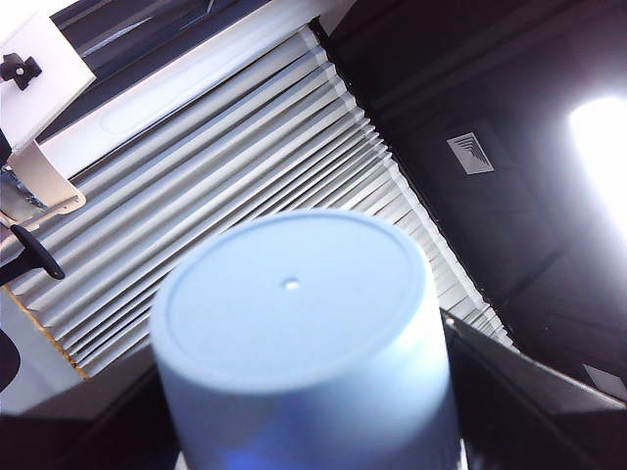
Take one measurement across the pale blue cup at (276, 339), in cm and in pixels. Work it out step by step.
Real size ≈ 6.2 cm
Edges: (151, 339), (445, 339)
Size in pixels = 445 − 151 = 294 px
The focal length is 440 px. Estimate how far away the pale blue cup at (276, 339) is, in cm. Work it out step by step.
Distance = focal length × real size ÷ size in pixels = 440 × 6.2 ÷ 294 = 9.3 cm
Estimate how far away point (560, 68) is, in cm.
204.2
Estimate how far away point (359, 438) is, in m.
0.08
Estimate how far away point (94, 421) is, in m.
0.08
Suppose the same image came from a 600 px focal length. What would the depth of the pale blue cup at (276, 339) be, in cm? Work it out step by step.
Distance = focal length × real size ÷ size in pixels = 600 × 6.2 ÷ 294 = 12.7 cm
